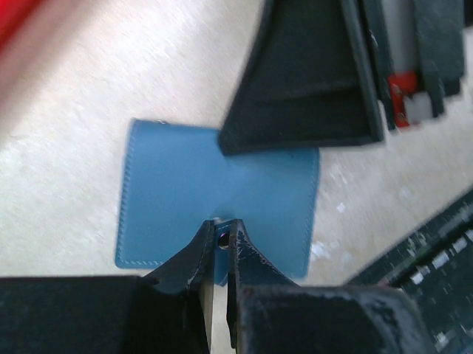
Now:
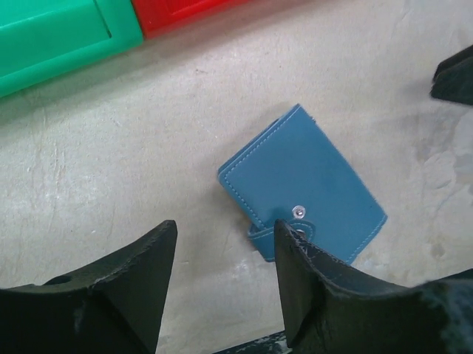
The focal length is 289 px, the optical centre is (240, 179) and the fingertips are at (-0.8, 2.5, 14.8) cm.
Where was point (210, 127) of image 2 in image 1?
[61, 192]
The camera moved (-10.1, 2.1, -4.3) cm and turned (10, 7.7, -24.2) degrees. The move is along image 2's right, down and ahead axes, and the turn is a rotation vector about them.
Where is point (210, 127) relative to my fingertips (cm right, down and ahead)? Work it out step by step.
Same point in image 1: (61, 192)
Lens distortion: small
Corrected for the turn = (61, 192) rotated by (-10, -7.7, 24.2) degrees = (4, 154)
Shift in x = 4 - 210 = -206 px
Pixels from centre = 4 - 240 = -236 px
Depth = (focal length * move right - pixels from centre * move ahead) / shift = (289 * (-10.1) - (-236) * (-4.3)) / (-206) = (-2918.9 - 1014.8) / (-206) = -3933.7 / (-206) = 19.1 cm
Right of the camera = (x - centre x) * depth / focal length = (210 - 240) * 19.1 / 289 = -2.0 cm
Down from the camera = (y - centre y) * depth / focal length = (127 - 179) * 19.1 / 289 = -3.4 cm
From the fingertips = (right, down, depth) - fingertips = (-2.0, -3.4, 19.1) - (-0.8, 2.5, 14.8) = (-1.2, -5.9, 4.3) cm
If I closed now, would that point be between the fingertips? no
